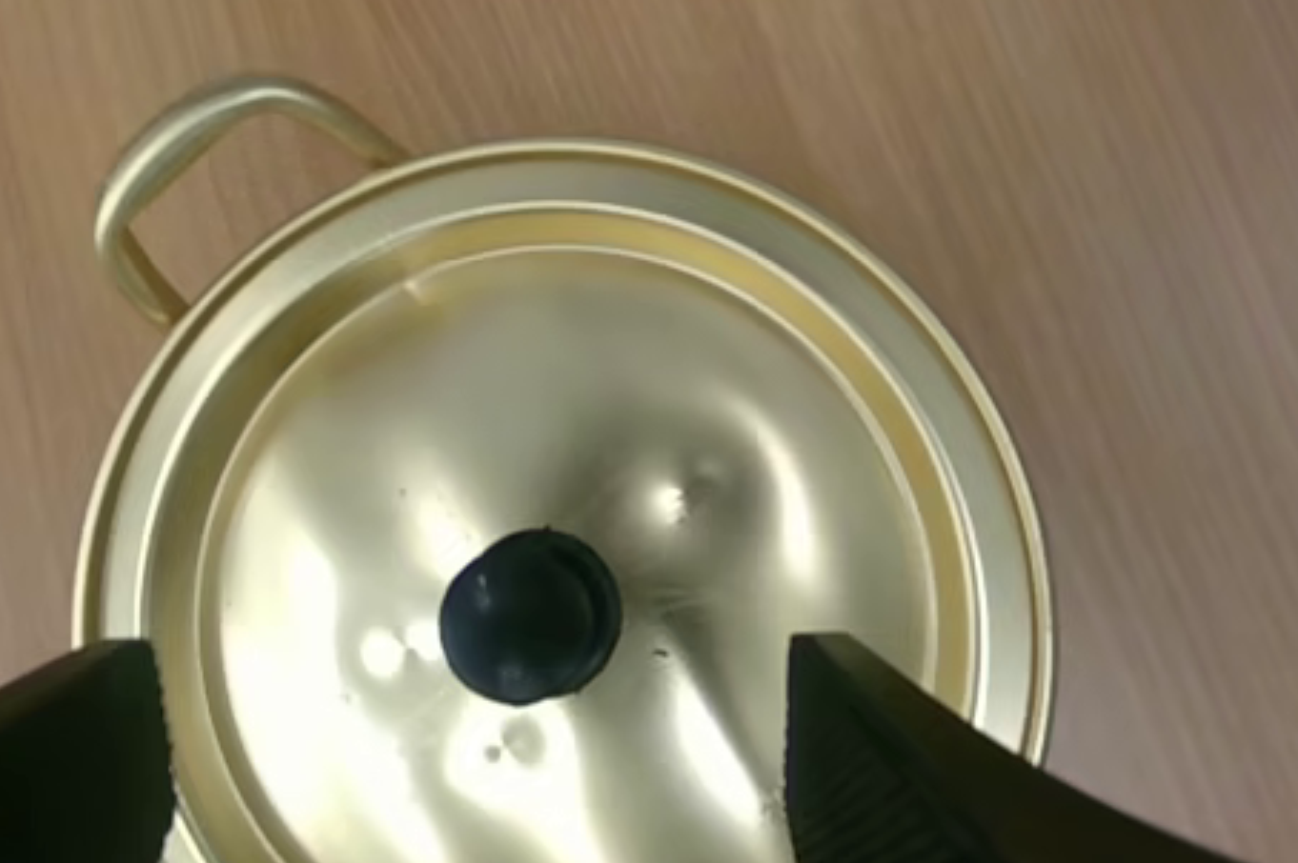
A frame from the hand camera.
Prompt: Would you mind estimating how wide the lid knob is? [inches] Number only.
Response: 1.2

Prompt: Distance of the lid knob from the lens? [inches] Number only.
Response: 6.5

